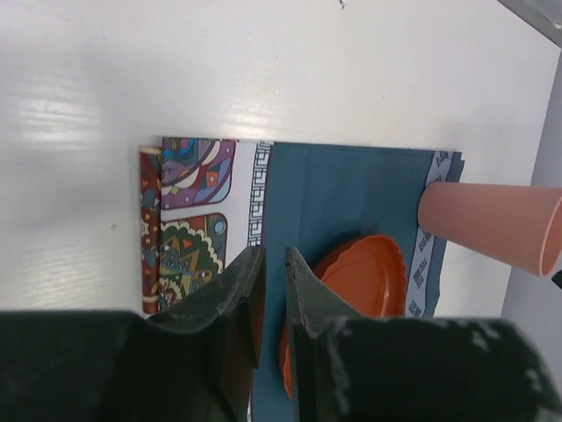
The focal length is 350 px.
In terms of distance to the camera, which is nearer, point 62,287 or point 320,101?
point 62,287

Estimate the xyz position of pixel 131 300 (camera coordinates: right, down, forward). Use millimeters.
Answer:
(-92, 51, 204)

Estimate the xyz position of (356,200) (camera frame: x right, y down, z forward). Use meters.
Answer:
(0.065, -0.013, 0.316)

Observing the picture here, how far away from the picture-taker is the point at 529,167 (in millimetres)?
630

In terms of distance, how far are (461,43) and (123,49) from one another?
0.367m

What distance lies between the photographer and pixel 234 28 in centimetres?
20.9

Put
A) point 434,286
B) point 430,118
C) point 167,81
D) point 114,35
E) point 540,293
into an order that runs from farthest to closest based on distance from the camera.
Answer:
point 540,293 > point 434,286 > point 430,118 > point 167,81 > point 114,35

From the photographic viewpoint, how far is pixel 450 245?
0.481 metres

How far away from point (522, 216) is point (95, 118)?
34.1 centimetres

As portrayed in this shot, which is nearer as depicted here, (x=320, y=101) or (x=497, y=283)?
(x=320, y=101)

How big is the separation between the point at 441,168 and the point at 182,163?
323 millimetres

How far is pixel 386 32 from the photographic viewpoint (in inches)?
11.78

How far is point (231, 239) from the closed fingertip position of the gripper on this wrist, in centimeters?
9.5

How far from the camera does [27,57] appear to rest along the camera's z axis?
15.0 centimetres

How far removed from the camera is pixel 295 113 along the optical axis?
0.831 feet

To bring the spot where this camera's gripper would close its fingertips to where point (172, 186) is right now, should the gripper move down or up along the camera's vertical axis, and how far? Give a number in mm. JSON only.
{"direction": "up", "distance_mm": 32}

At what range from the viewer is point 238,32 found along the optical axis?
21.1cm

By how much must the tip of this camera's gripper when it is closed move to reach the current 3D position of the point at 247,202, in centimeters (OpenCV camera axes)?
(-2.2, -2.4, 9.1)

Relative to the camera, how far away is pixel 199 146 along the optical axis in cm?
20.1

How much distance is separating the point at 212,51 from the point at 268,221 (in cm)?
11.9

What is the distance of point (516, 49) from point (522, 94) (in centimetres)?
8.1

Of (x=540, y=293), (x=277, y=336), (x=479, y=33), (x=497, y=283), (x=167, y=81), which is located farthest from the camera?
(x=540, y=293)

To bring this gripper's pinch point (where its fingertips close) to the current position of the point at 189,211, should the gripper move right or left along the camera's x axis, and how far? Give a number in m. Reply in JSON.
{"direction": "left", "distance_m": 0.053}

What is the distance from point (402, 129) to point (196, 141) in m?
0.227

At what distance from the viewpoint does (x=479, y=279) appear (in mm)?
583

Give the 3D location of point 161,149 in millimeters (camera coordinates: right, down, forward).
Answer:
(-68, -35, 187)

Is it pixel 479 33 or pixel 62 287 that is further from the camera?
pixel 479 33
